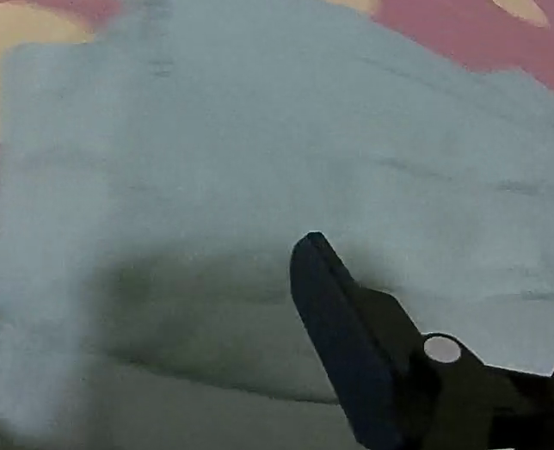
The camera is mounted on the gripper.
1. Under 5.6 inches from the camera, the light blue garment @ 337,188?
No
